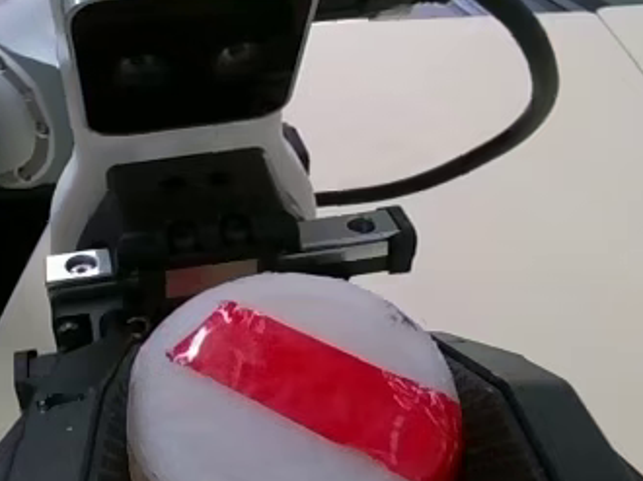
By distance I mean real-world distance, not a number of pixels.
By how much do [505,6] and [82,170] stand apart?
9.0 cm

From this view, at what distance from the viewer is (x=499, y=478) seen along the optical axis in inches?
2.99

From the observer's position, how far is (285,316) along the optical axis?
9.0 cm

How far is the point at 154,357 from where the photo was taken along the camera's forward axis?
8.6cm

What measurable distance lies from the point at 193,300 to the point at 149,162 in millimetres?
56

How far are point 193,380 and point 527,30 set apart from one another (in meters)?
0.116

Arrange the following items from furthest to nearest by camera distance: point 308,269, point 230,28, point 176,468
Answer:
1. point 308,269
2. point 230,28
3. point 176,468

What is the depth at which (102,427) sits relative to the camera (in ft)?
0.235

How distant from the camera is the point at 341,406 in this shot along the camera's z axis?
80 millimetres

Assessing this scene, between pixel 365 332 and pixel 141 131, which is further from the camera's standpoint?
pixel 141 131

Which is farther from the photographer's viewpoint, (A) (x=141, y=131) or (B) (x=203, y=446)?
(A) (x=141, y=131)

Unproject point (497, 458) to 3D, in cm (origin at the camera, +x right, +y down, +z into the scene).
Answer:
(1.7, 2.1, 7.7)

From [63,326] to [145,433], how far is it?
6.8 cm

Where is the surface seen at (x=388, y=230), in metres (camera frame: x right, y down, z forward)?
(0.013, -0.002, 0.154)

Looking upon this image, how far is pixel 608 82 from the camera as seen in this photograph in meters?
0.566

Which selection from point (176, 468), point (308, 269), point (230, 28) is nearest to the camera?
point (176, 468)

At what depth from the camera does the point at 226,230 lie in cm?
14.5

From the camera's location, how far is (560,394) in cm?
7.9

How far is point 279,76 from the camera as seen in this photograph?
0.458 feet

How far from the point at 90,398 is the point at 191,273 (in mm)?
69

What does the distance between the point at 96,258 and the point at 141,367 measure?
0.061 meters

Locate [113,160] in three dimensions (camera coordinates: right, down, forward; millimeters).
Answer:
(-42, -16, 153)
